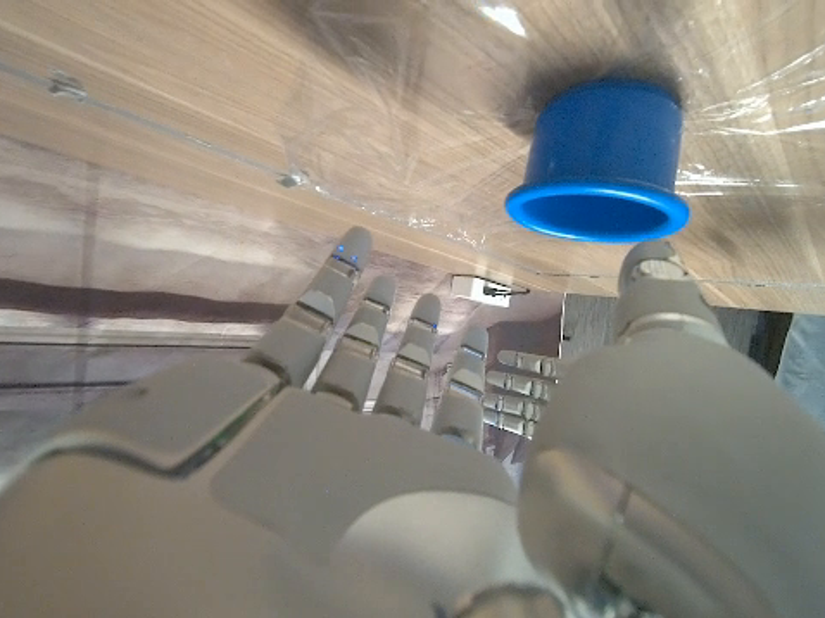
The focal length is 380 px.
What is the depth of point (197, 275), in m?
0.574
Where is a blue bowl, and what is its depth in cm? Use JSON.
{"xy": [599, 159], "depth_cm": 15.6}
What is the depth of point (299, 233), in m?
0.670
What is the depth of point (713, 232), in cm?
31.2
